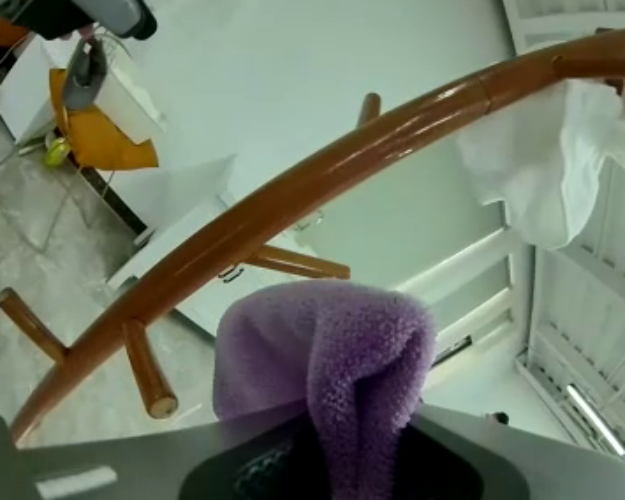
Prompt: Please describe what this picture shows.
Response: A tilted indoor view shows a gripper at the bottom edge with a purple fuzzy cloth, a brown rack with pegs crossing the frame, a hanging white cloth and a cluttered white surface in the background.

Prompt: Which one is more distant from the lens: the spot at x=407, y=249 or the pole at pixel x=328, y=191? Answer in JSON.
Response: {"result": "spot at x=407, y=249"}

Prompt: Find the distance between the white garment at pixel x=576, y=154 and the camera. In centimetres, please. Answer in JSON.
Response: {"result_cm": 15}

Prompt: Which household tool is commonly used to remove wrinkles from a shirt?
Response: An iron

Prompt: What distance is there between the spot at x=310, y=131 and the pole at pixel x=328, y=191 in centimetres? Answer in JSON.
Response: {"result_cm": 142}

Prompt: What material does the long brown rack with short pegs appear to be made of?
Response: Polished wood

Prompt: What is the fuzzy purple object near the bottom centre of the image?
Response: A cloth or small towel

